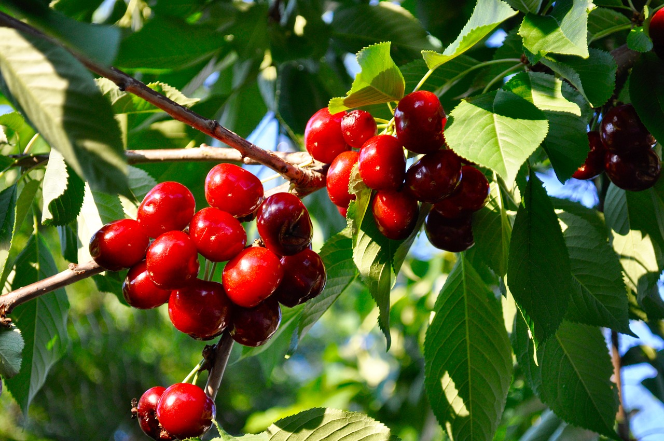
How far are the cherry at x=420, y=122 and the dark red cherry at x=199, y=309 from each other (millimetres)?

110 millimetres.

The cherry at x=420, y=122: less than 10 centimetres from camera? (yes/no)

No.

